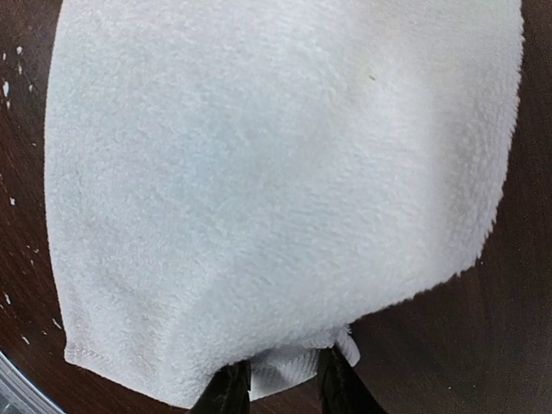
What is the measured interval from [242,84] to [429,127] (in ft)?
0.159

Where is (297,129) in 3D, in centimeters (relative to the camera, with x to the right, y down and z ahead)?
(0.4, -1.8, 7.0)

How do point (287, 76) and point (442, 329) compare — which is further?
point (442, 329)

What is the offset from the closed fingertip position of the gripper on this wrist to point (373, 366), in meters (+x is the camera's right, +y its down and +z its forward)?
(0.034, 0.007, 0.004)

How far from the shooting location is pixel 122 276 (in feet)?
0.267

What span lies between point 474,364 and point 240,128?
13.4 cm

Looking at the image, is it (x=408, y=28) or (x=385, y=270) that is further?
(x=385, y=270)

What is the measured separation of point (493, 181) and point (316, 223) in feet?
0.177

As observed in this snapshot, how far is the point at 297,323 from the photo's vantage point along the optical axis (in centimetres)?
8.5

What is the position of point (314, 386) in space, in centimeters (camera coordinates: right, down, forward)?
(1.4, 7.3, 10.2)

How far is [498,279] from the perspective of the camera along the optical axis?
0.080m

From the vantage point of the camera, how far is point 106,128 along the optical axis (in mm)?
69

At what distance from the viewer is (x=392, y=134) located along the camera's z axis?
69 millimetres

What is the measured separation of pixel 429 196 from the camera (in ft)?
0.239

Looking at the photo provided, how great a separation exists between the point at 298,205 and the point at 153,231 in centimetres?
4.1

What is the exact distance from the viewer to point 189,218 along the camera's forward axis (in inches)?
3.00

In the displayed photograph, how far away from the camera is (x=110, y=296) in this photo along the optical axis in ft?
0.276

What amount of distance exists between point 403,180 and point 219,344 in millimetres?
74

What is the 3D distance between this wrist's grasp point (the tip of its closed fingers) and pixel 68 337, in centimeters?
9.3

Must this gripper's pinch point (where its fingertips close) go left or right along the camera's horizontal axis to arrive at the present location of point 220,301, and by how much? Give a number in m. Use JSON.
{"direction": "left", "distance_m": 0.019}

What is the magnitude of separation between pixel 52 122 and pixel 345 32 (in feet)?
0.289

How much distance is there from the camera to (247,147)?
0.071 metres

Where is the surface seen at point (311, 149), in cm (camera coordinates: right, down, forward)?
(0.8, -1.4, 7.1)

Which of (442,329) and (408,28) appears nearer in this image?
(408,28)

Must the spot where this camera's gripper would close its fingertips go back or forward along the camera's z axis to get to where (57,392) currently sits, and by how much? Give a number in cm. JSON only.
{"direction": "forward", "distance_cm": 4.5}
